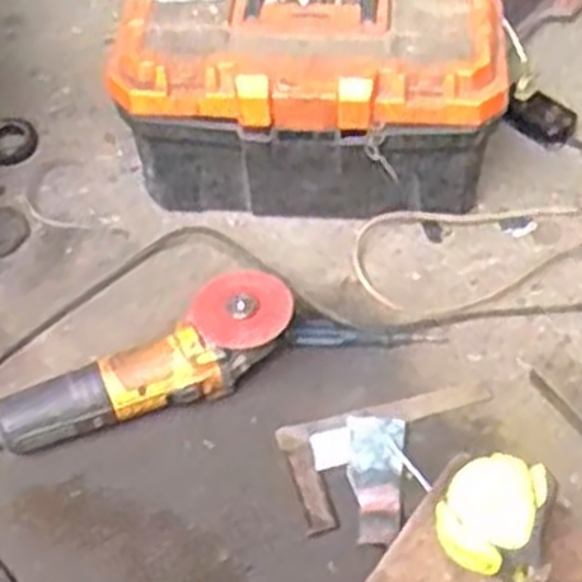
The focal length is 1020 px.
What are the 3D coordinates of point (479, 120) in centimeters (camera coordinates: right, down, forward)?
(18.7, -16.9, 101.3)

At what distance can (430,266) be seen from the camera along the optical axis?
3.593ft

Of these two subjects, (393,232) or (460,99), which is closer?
(460,99)

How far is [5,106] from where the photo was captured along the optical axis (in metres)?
1.302

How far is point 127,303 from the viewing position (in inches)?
42.94

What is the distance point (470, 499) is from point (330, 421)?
0.393 m

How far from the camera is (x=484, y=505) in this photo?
22.49 inches

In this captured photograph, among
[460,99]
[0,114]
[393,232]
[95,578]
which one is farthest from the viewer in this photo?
[0,114]

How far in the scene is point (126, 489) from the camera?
92.8 cm

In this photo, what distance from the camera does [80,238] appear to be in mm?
1147

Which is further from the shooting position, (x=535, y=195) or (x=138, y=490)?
(x=535, y=195)

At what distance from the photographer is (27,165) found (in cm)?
123.6

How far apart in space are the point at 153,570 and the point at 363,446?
0.221 m

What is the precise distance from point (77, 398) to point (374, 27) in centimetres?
46.9

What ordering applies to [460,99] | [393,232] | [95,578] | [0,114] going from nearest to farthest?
[95,578]
[460,99]
[393,232]
[0,114]

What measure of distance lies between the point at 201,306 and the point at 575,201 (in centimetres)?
45.9

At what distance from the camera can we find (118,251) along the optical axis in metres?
1.135

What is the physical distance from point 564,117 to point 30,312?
0.652 meters

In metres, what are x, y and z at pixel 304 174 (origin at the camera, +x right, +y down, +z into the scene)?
(0.015, -0.121, 1.075)

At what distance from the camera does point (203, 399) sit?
0.967 metres

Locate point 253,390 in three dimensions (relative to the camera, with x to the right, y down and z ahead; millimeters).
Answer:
(-37, 97, 988)

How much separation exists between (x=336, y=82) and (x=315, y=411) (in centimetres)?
31.8
